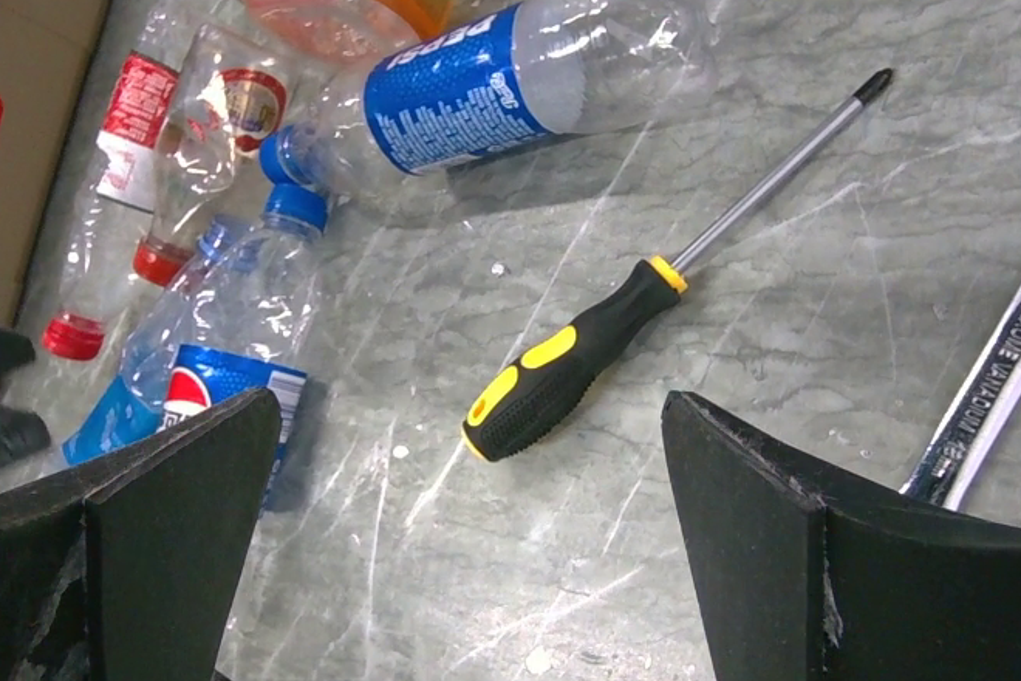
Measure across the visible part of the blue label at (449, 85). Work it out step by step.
Real span ≈ 4.9 cm
Edges: (435, 40), (472, 158)
Apparent span = √((472 − 435)² + (158 − 40)²) = 124 px
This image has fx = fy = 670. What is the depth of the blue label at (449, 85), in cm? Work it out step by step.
Distance from the camera = focal length × real span ÷ apparent span = 670 × 4.9 ÷ 124 = 26.5 cm
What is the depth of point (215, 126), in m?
0.363
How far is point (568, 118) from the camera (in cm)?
25.8
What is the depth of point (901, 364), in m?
0.212
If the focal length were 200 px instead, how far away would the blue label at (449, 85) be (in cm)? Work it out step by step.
Distance from the camera = focal length × real span ÷ apparent span = 200 × 4.9 ÷ 124 = 7.9 cm
